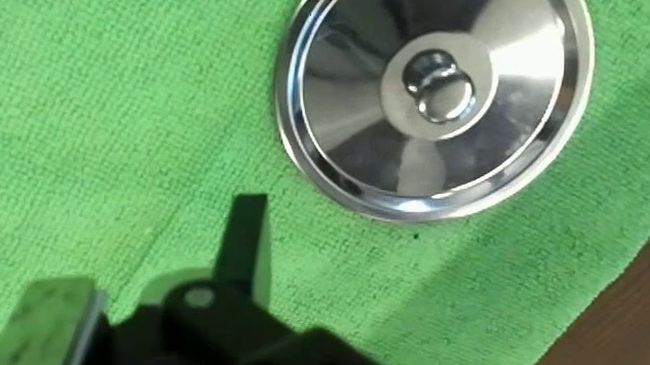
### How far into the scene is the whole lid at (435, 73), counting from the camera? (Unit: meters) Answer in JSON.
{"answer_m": 0.219}

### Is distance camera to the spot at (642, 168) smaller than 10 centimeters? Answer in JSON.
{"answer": false}

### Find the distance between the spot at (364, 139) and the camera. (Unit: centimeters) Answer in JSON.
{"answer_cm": 22.9}

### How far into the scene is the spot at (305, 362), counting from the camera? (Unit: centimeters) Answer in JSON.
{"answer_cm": 9.3}

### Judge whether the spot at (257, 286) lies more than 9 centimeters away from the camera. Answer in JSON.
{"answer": true}

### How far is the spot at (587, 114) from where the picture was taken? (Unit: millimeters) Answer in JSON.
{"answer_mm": 233}

